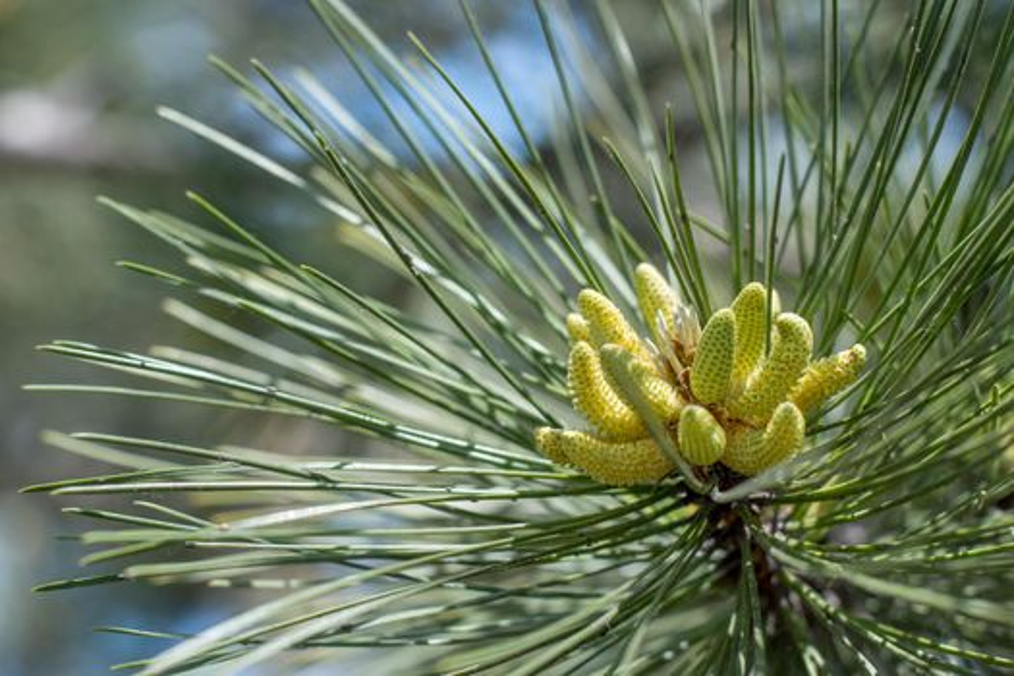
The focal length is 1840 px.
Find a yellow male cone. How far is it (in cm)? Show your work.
Location: (605, 456)
Opposite edges: (535, 439), (669, 472)
Apparent size = sqrt((669 - 535)^2 + (472 - 439)^2) = 138 px
True size: about 2.5 cm
Distance = focal length * true size / apparent size = 1840 * 2.5 / 138 = 33.3 cm
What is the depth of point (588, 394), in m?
0.333
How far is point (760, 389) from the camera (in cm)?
33.8
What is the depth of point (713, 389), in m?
0.335
